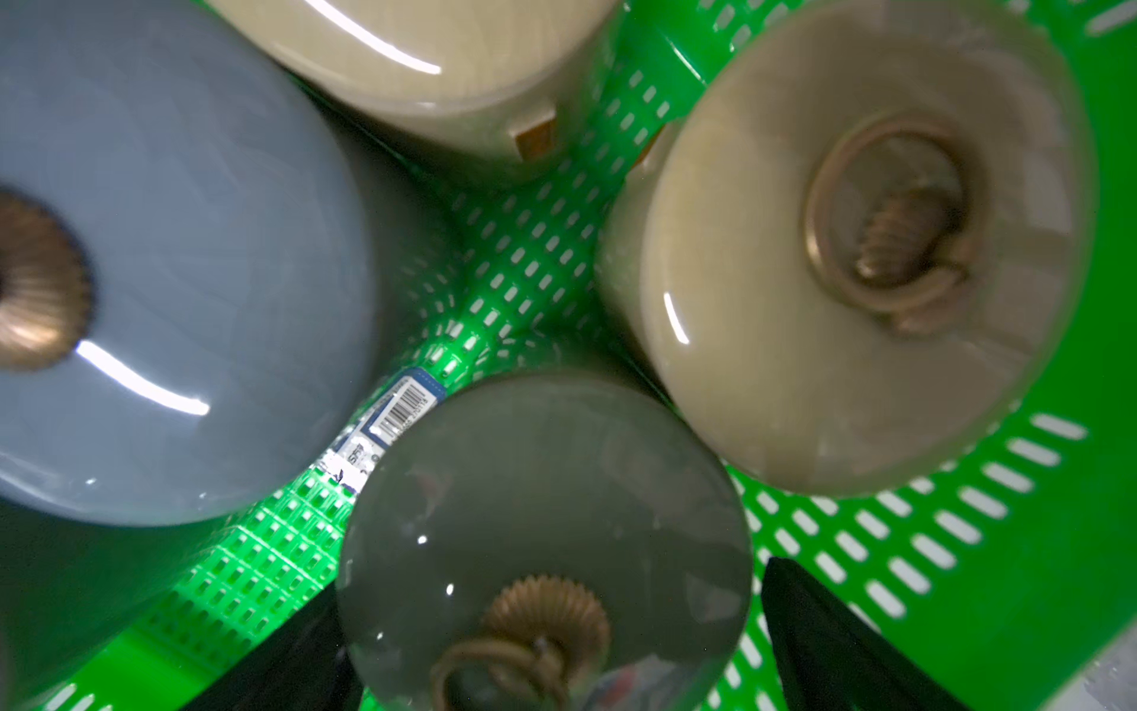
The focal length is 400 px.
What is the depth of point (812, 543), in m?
0.109
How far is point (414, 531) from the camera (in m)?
0.062
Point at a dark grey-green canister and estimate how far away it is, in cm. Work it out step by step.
Pixel: (542, 493)
Endpoints: (344, 540), (750, 540)
Span in the image = 750 − 344 = 406 px
True span ≈ 6.6 cm
Distance from the camera = focal length × true span ÷ span in the image = 400 × 6.6 ÷ 406 = 6.5 cm
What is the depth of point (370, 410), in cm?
15.0
